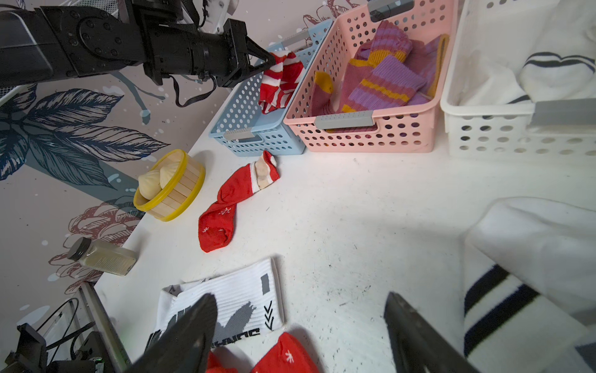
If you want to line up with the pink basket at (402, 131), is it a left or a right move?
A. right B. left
A
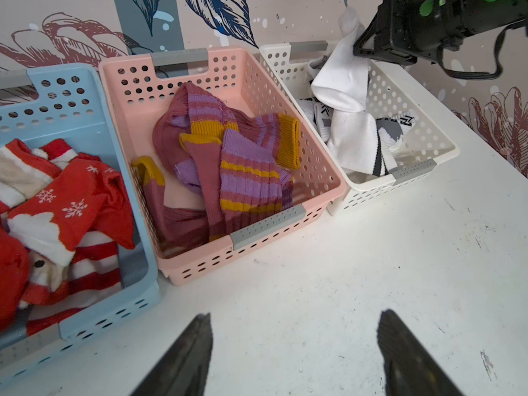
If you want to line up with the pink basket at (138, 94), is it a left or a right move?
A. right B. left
B
